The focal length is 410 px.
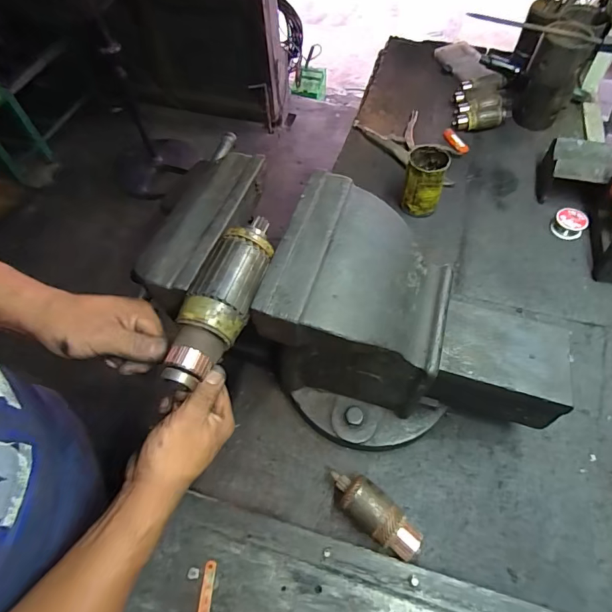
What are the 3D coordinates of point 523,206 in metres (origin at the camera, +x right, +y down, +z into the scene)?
(0.439, -0.201, 0.786)

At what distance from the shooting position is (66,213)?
1905 millimetres

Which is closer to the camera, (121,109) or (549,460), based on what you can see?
(549,460)

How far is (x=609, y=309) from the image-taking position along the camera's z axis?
2.150 ft

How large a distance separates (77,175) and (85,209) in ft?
0.75

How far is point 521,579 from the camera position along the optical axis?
0.48 m

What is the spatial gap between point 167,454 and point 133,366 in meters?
0.09

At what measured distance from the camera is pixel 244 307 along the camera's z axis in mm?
364

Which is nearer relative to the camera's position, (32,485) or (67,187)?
(32,485)

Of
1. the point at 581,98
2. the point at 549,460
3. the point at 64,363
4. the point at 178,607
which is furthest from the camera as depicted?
the point at 64,363

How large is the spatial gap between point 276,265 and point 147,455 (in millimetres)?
211

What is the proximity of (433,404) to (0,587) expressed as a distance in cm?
46.3

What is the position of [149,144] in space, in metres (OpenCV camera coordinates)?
(-0.760, -0.793, 1.998)

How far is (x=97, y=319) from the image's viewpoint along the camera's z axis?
385 mm

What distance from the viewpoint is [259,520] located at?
0.50 metres

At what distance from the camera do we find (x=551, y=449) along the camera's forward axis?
560 mm

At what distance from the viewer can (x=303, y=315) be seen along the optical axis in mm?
368

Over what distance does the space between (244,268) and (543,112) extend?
0.85 metres

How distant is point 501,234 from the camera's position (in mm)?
742

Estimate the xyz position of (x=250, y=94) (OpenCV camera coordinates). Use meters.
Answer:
(-0.280, -1.089, 2.054)

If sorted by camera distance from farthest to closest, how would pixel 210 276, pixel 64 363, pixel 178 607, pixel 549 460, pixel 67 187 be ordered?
pixel 67 187 > pixel 64 363 > pixel 549 460 > pixel 178 607 > pixel 210 276

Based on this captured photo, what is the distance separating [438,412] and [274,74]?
1944mm

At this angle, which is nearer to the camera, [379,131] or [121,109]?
[379,131]
